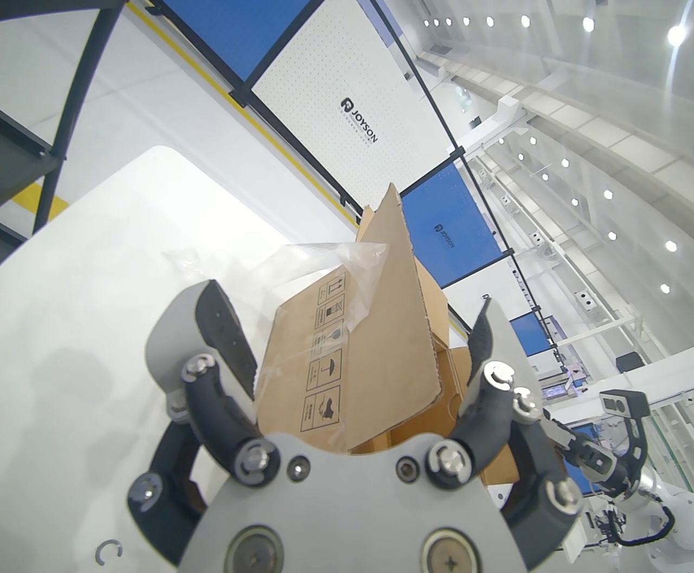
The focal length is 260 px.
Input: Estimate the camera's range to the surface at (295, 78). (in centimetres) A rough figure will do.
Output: 183 cm
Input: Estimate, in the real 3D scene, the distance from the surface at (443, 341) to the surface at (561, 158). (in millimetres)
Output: 6726 mm
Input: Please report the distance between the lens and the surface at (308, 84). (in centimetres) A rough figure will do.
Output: 186 cm
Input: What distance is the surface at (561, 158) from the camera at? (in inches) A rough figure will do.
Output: 199 in
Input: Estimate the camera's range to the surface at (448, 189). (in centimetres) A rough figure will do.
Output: 244 cm
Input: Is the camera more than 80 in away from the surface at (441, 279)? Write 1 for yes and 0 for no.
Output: 1
